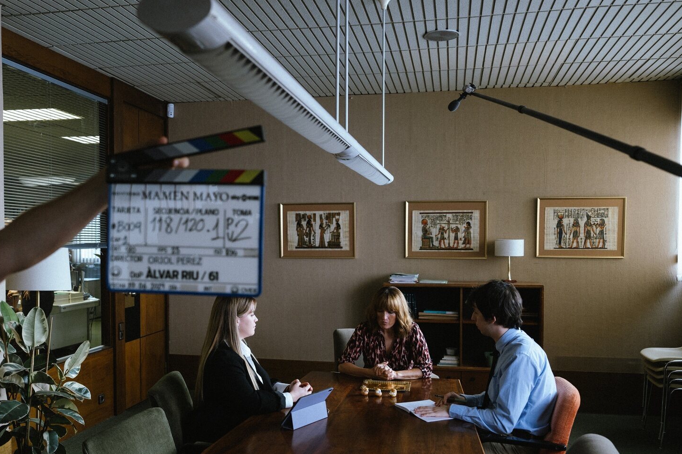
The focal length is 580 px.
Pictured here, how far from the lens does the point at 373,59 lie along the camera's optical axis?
16.8 ft

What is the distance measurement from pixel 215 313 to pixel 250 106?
12.9 feet

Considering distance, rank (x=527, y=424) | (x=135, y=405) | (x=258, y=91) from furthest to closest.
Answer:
(x=135, y=405), (x=527, y=424), (x=258, y=91)

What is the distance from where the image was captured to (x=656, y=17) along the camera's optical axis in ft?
13.8

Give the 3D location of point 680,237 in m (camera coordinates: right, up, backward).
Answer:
(3.27, -0.11, -5.80)

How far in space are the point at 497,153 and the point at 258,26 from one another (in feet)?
9.59

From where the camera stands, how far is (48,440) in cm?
339

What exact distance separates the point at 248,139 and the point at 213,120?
568 centimetres

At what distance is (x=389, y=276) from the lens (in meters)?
6.16

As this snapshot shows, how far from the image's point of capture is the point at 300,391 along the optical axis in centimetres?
308

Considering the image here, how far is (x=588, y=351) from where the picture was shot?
19.4 feet

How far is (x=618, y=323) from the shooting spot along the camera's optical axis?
19.3ft

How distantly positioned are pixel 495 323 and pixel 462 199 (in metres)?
3.21

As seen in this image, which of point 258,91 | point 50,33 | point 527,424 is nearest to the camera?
point 258,91

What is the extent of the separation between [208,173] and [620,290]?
18.4 feet

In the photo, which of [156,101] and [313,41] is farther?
[156,101]

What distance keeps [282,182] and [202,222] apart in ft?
17.0

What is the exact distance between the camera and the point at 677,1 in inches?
155

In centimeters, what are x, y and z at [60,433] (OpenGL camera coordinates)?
(-177, -131, -353)

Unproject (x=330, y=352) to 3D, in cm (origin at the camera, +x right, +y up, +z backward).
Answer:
(-12, -138, -632)

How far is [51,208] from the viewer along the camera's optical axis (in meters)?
1.08

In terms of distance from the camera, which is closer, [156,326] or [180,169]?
[180,169]

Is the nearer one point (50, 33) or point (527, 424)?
point (527, 424)
